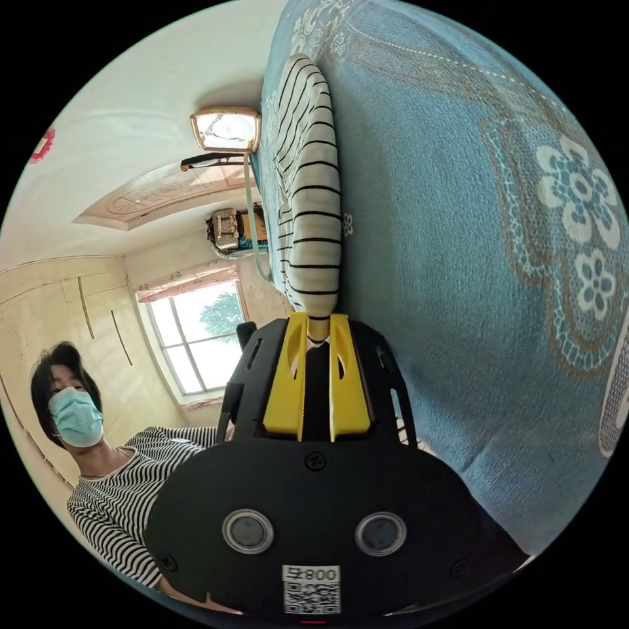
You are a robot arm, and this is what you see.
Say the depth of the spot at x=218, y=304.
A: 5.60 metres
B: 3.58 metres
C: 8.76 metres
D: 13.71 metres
B
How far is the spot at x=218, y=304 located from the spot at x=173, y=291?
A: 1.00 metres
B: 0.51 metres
A
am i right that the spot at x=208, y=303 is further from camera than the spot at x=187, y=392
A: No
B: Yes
A
